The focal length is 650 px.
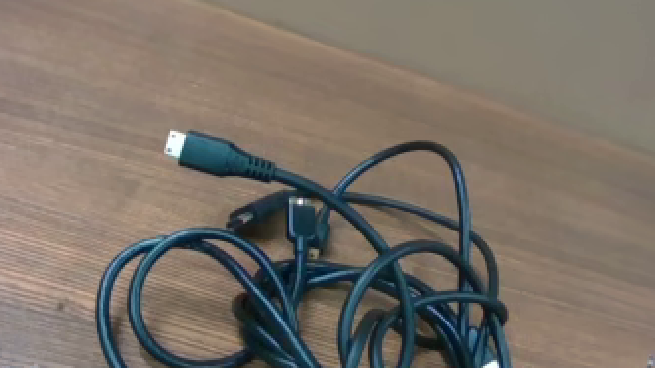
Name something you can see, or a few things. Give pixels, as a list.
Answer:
- cables (329, 313)

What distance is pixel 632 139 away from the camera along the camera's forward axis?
2.086 feet

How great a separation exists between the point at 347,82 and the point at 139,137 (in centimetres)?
21.0

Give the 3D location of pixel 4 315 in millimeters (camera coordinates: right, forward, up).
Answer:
(-132, 265, -54)

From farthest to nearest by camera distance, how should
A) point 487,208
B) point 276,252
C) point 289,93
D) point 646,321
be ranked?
1. point 289,93
2. point 487,208
3. point 646,321
4. point 276,252

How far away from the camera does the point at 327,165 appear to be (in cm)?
43.1

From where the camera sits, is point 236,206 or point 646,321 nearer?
point 236,206

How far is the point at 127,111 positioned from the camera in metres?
0.408

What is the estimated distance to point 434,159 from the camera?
1.587 feet

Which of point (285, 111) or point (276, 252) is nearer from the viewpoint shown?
point (276, 252)

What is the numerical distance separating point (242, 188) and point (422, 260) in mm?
114

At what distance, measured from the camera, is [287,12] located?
0.591m

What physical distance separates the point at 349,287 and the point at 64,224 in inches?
5.74

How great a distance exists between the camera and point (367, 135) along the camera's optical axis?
48.0cm

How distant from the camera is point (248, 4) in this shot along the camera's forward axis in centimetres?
59.1

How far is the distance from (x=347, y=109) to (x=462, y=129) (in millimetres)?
105

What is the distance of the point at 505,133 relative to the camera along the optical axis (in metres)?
0.562

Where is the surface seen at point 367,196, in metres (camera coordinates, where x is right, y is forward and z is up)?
(0.025, 0.409, -0.008)
